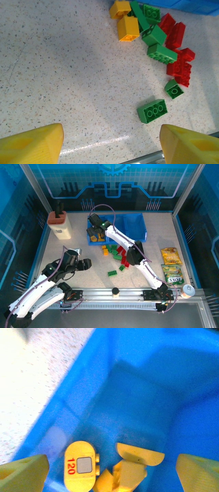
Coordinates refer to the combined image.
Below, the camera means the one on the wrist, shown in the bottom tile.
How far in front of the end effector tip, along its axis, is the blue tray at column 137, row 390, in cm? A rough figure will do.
15 cm.
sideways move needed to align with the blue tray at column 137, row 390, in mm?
Close to 43 mm to the right.
